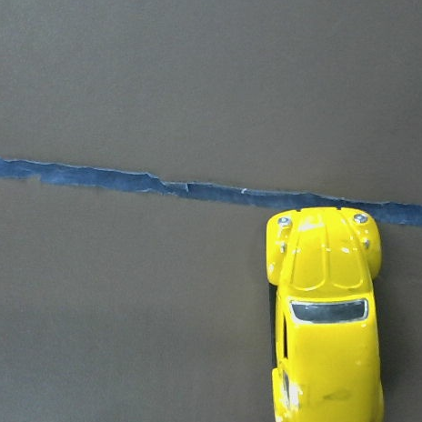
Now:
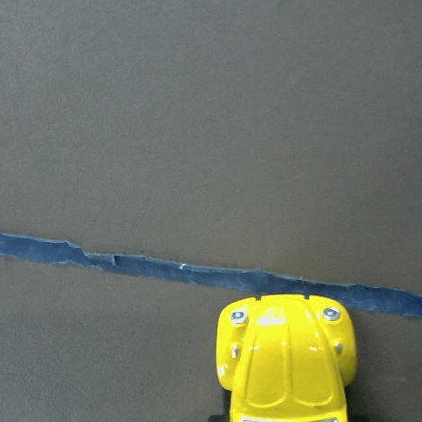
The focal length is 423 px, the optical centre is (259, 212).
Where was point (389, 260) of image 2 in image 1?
[417, 181]
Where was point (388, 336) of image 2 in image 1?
[417, 244]
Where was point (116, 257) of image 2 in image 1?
[189, 185]
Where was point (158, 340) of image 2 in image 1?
[225, 253]
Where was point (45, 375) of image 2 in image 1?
[133, 284]
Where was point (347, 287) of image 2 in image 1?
[382, 205]
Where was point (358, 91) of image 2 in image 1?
[389, 36]
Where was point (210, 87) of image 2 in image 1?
[262, 38]
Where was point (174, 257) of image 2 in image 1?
[236, 184]
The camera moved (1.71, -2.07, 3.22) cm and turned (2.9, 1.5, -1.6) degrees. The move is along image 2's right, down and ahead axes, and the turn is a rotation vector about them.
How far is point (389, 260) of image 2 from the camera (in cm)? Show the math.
Match in image 1: (417, 181)
Lens distortion: small
Corrected for the turn = (417, 181) rotated by (-2.9, -1.5, 1.6) degrees = (405, 207)
Disparity in y = 207 − 260 = -53 px
Pixels from centre = 207 − 212 = -5 px
Depth = (focal length × move down − pixels from centre × move ahead) ÷ disparity = (423 × (-2.07) − (-5) × 3.22) ÷ (-53) = (-875.61 − (-16.1)) ÷ (-53) = -859.51 ÷ (-53) = 16.2 cm
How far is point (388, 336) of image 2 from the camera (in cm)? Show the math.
Match in image 1: (417, 244)
Lens distortion: small
Corrected for the turn = (417, 244) rotated by (-2.9, -1.5, 1.6) degrees = (404, 269)
Disparity in y = 269 − 336 = -67 px
Pixels from centre = 269 − 212 = 57 px
Depth = (focal length × move down − pixels from centre × move ahead) ÷ disparity = (423 × (-2.07) − 57 × 3.22) ÷ (-67) = (-875.61 − 183.54) ÷ (-67) = -1059.15 ÷ (-67) = 15.8 cm
